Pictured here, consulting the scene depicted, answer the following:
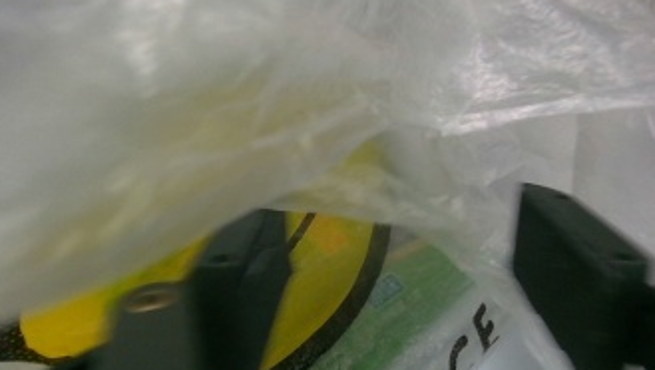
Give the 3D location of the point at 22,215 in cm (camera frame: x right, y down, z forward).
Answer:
(-6.9, 0.7, 10.3)

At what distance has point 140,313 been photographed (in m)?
0.063

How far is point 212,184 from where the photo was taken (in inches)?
4.56

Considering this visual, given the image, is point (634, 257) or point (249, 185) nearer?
point (634, 257)

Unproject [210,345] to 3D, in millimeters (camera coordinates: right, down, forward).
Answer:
(-20, 27, 74)

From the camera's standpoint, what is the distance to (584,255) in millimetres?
68

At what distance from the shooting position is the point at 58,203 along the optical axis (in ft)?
0.343

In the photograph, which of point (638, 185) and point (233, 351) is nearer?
point (233, 351)

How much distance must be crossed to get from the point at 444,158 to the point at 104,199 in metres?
0.099

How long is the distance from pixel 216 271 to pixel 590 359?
61 mm

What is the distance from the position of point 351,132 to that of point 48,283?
85mm

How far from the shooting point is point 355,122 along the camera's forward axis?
0.133 meters

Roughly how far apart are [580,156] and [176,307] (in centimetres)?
16.1

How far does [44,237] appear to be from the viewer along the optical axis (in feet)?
0.339

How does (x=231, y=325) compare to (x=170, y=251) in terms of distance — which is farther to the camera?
(x=170, y=251)

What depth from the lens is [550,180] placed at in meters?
0.157

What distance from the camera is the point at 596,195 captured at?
164mm
